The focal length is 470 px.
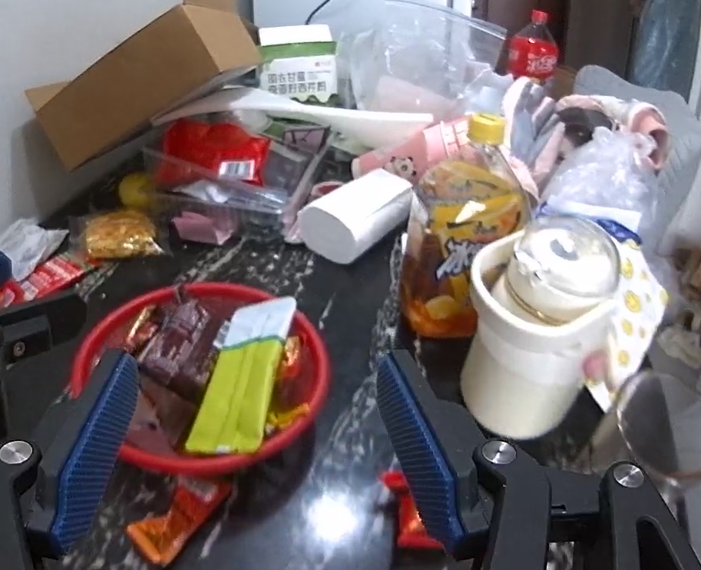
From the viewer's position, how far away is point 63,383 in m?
0.34

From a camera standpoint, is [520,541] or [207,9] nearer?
[520,541]

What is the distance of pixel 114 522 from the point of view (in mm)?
259

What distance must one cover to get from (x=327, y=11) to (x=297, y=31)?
10.77 inches

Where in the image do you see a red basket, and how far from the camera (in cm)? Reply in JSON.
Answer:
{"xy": [103, 335], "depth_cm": 32.3}

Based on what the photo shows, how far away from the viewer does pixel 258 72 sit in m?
0.69

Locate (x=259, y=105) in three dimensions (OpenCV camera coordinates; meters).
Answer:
(-0.101, -0.206, 0.510)

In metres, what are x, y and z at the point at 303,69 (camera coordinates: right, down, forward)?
(-0.066, -0.343, 0.699)

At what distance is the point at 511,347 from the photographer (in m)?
0.29

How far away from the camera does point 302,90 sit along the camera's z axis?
717mm

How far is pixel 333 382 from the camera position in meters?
0.39

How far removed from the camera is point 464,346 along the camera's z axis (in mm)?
432

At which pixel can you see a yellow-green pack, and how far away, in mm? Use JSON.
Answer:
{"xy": [237, 396], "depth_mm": 290}

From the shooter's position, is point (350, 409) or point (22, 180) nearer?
point (350, 409)

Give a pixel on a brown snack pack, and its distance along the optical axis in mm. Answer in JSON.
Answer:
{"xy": [183, 335], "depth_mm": 319}

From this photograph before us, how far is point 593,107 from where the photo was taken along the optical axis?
1.986 ft

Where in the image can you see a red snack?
(410, 515)

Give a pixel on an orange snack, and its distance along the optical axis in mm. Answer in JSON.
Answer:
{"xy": [176, 523], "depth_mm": 258}

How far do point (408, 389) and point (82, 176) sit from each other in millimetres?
691

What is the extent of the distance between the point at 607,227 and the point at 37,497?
0.56m

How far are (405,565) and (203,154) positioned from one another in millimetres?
494

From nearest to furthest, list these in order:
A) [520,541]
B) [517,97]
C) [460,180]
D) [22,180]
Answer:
[520,541]
[460,180]
[22,180]
[517,97]
